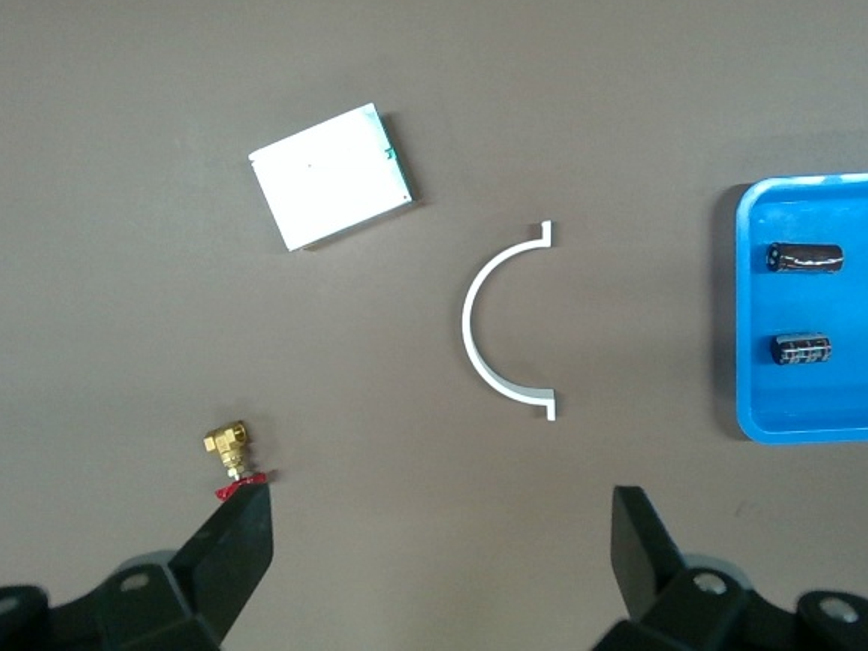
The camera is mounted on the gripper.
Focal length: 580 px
Input: How far does the white curved clip at (x=543, y=397) sit to either side of the jaws?
Output: Right: 77 millimeters.
Input: How far must the end effector move forward until its tips are level with the white curved clip at (x=543, y=397)?
Output: 419 millimeters.
